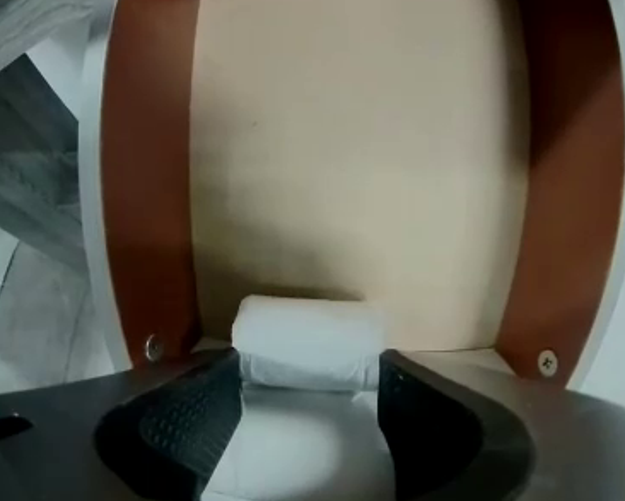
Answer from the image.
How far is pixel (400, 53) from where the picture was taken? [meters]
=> ~0.092 m
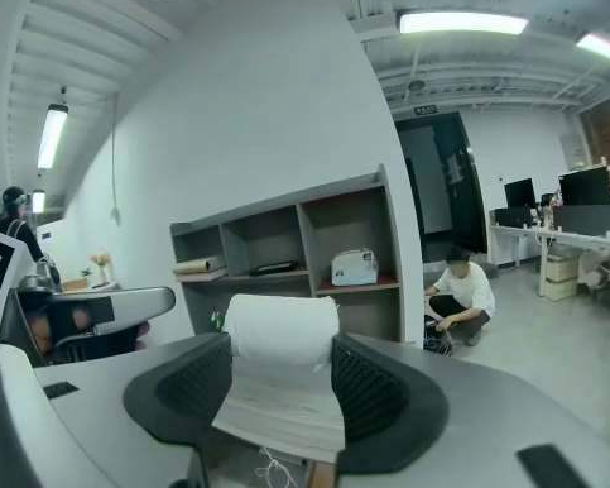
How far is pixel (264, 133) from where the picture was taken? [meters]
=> ~0.660 m
